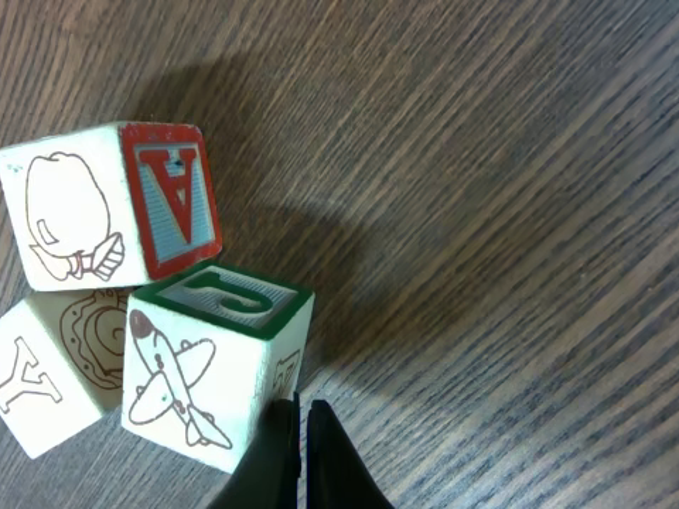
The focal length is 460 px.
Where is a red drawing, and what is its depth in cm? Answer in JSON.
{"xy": [78, 248], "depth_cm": 8.6}
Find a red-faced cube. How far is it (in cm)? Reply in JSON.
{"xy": [106, 185], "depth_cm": 8.1}
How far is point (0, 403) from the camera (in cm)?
10.4
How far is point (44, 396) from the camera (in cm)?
9.9
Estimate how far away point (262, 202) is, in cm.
10.5
